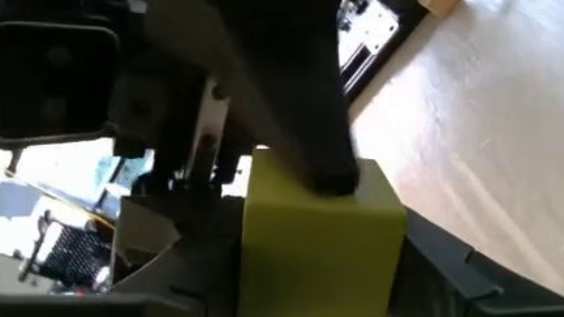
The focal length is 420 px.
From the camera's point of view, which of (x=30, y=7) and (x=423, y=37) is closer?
(x=30, y=7)

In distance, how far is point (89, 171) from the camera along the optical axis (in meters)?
3.528

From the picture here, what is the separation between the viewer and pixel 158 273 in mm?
67

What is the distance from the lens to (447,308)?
0.219ft

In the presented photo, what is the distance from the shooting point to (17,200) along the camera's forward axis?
3338 millimetres

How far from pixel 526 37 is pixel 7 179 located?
3812 millimetres

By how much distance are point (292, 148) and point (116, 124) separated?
0.331 feet

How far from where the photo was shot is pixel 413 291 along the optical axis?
7.8 cm

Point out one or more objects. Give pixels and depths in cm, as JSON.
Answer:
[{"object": "yellow-green block", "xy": [318, 255], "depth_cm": 8.1}]

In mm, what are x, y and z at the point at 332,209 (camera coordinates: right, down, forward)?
(9, 9, 78)

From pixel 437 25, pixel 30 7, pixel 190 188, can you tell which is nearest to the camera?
pixel 30 7

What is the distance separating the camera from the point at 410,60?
0.531m

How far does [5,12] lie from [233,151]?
0.094m

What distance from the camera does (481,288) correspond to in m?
0.064

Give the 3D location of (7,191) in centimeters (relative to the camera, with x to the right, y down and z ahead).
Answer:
(-224.3, 26.7, 329.3)

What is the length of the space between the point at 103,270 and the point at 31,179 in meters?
1.732

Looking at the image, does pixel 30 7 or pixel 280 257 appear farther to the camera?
pixel 30 7

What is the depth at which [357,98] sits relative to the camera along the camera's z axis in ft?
1.988
